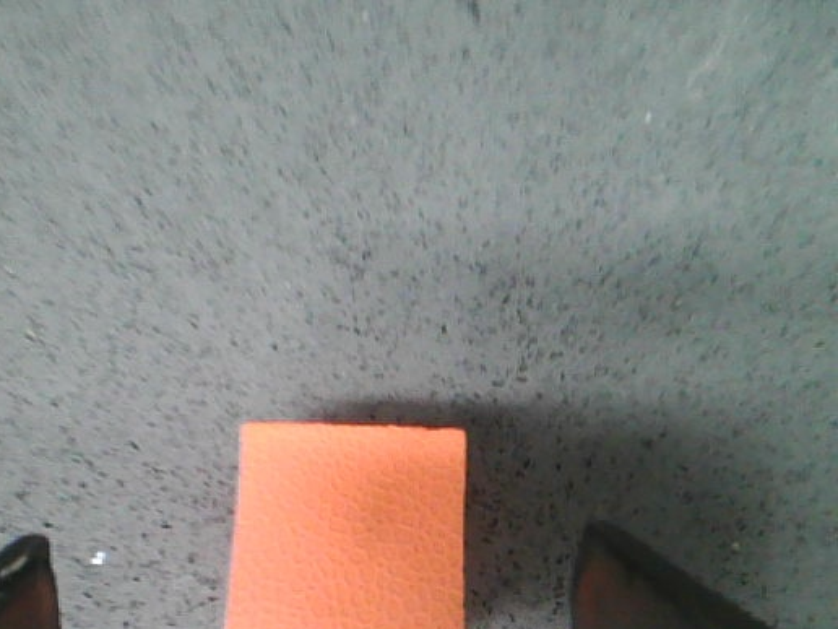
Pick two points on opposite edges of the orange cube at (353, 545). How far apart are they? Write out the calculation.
Real size ≈ 5.7 cm
Opposite edges: (234, 538), (461, 552)
Apparent size = √((461 − 234)² + (552 − 538)²) = 227 px
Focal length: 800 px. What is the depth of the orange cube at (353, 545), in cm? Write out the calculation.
Depth = focal length × real size ÷ apparent size = 800 × 5.7 ÷ 227 = 20.1 cm
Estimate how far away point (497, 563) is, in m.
0.256
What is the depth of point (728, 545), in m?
0.251
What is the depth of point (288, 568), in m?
0.201
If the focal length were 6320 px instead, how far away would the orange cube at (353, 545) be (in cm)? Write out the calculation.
Depth = focal length × real size ÷ apparent size = 6320 × 5.7 ÷ 227 = 158.7 cm
